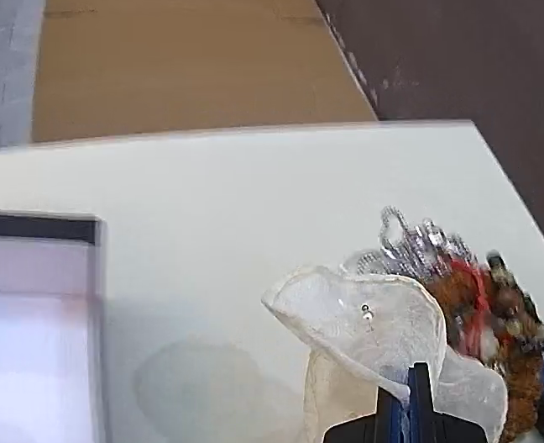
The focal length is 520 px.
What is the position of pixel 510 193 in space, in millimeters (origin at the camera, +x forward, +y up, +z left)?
(343, 22, -170)

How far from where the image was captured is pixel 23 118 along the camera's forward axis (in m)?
0.821

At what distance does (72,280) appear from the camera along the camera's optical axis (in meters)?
0.203

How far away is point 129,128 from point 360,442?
852 millimetres

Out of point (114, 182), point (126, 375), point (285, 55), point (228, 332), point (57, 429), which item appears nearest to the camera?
point (57, 429)

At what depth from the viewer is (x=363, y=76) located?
1.121m

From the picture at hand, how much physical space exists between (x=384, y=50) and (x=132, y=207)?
916 mm

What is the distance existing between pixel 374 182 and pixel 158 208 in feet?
0.439

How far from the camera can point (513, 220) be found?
12.89 inches

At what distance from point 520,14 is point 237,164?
0.658 meters

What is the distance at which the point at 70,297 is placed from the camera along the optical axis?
0.216 meters

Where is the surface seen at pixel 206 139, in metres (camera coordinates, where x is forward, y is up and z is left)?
(0.295, 0.047, 0.038)

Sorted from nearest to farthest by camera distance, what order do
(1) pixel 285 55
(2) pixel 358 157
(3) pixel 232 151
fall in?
(3) pixel 232 151, (2) pixel 358 157, (1) pixel 285 55

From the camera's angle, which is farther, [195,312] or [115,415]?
[195,312]

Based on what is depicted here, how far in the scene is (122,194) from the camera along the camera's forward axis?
0.258m

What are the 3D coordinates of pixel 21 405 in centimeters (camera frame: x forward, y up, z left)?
(18.4, -7.0, 10.6)

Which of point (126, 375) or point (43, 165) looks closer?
point (126, 375)

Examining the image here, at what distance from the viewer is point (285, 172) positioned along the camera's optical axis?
0.298 metres

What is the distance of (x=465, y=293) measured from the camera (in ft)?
0.812

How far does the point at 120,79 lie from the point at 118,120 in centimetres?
10.9

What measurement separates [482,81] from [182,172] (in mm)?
693

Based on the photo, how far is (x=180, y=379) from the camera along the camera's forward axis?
0.701ft

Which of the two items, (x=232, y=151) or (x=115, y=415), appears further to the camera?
(x=232, y=151)
